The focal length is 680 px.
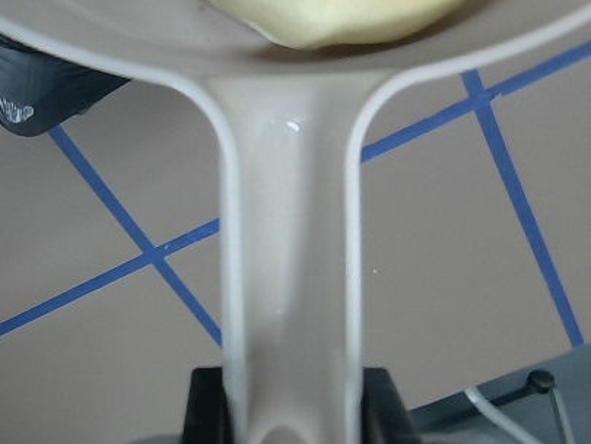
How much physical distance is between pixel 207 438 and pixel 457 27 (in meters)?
0.13

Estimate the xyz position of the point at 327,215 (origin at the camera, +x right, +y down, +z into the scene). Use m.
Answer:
(0.007, -0.001, 0.147)

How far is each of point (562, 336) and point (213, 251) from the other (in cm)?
28.2

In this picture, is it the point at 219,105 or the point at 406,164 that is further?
the point at 406,164

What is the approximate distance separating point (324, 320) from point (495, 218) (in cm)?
36.0

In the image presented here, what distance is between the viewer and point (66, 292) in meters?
0.49

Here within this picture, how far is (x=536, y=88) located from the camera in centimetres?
43.2

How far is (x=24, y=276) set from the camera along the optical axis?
0.48 m

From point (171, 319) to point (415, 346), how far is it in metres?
0.19

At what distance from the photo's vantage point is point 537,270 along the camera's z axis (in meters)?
0.51

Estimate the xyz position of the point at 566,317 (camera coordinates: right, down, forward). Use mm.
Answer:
(207, 73, 536)

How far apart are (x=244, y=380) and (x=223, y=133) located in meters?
0.05

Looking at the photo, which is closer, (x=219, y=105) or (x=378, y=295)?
(x=219, y=105)

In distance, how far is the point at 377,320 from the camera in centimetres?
52.4

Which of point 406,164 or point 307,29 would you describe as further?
point 406,164

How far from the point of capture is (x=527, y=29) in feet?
0.52

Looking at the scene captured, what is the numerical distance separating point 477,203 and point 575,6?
32.3cm

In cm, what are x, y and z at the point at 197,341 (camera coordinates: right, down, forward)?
(-7.6, 9.2, 52.2)

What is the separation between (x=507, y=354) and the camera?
1.816 ft

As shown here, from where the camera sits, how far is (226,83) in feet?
0.47

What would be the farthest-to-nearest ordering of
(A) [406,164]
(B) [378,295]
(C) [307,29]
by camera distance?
(B) [378,295] > (A) [406,164] > (C) [307,29]

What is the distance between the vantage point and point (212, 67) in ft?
0.52

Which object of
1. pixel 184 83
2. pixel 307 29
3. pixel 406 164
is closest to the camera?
pixel 184 83
